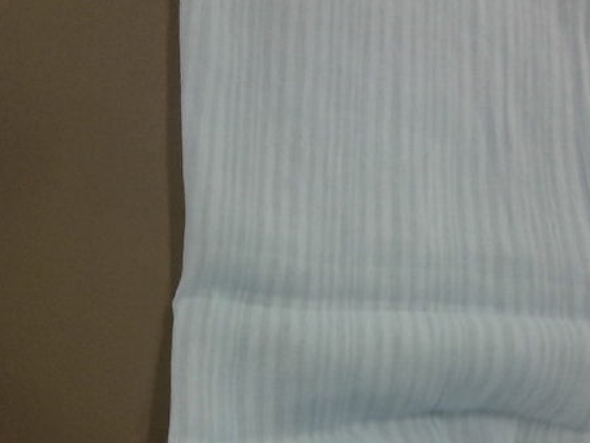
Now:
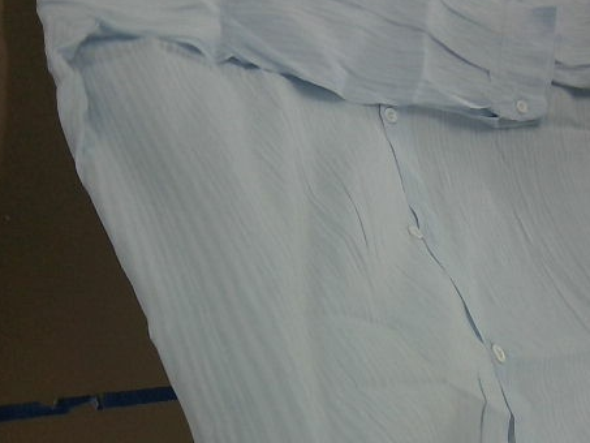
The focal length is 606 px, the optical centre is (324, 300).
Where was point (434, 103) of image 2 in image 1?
out of view
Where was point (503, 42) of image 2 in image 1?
out of view
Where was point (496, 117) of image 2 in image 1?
out of view
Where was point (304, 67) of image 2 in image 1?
out of view
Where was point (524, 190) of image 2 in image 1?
out of view
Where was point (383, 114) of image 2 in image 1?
out of view
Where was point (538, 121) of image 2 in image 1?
out of view
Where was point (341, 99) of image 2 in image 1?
out of view
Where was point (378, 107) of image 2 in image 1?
out of view
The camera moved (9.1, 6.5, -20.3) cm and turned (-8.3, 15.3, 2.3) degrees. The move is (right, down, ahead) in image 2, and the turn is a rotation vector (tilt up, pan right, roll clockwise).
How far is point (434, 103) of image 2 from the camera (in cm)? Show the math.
Same point in image 1: out of view, so can't triangulate
Depth: about 40.2 cm
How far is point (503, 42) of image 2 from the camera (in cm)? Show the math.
Same point in image 1: out of view, so can't triangulate
Depth: about 43.0 cm
